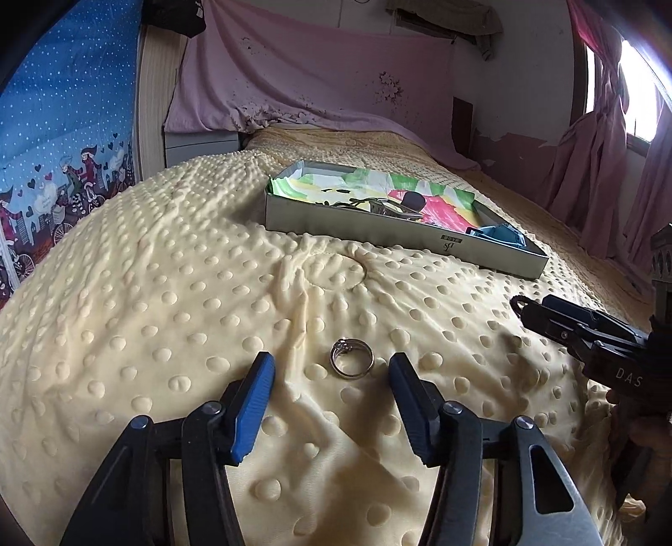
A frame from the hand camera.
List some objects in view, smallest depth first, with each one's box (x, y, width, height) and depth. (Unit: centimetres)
- silver ring: [330, 338, 44, 42], 13.1 cm
- grey shallow box: [265, 161, 284, 118], 22.8 cm
- blue fabric item: [467, 223, 59, 26], 27.5 cm
- grey shallow box: [165, 131, 75, 37], 101.4 cm

